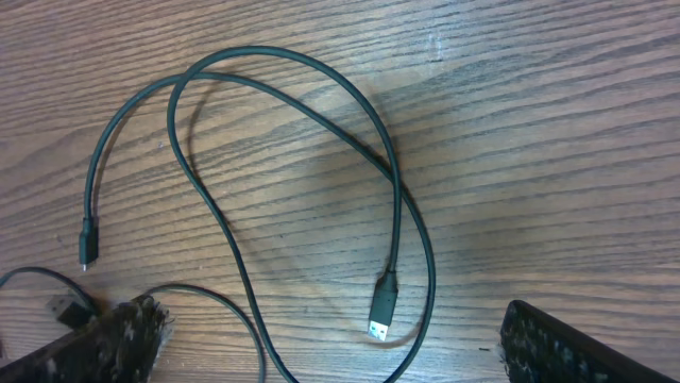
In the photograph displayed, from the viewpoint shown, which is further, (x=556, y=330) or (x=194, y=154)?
(x=194, y=154)

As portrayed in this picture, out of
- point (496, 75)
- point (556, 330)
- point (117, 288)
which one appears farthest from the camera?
point (117, 288)

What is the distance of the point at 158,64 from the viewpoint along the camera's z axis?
21.2 cm

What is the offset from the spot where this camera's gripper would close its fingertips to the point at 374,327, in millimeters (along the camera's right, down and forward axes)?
(24, 53, 124)

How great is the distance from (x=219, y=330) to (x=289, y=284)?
70 mm

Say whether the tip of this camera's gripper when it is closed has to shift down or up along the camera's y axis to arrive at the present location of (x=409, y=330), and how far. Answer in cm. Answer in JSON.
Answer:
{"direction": "down", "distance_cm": 5.5}

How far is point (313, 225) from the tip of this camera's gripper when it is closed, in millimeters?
124

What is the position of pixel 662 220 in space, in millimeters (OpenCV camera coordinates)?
(169, 16, 178)

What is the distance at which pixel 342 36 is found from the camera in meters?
0.188

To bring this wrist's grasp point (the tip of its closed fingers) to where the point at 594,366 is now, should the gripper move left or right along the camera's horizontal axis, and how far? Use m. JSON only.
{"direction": "right", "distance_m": 0.047}

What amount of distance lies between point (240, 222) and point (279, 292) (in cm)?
5.4

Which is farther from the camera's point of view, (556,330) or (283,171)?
(283,171)

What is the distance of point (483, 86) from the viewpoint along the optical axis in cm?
18.0

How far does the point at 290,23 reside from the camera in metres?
0.192

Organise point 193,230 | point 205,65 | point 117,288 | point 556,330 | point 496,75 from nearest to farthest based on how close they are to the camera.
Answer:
point 556,330 → point 496,75 → point 205,65 → point 193,230 → point 117,288

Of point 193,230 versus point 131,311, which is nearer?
point 131,311

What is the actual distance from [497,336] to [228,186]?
0.631ft

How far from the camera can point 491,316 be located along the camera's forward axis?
8.19 inches

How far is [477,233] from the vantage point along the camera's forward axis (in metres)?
0.198

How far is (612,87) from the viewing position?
0.554 feet

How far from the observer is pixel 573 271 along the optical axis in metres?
0.192

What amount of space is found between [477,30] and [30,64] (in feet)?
0.931

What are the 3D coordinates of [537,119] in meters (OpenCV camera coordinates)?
(0.104, -0.037, 0.179)

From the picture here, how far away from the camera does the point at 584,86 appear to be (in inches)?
6.74

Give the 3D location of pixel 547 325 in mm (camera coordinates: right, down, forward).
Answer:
(47, 30, 76)

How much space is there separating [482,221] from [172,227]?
0.202 meters
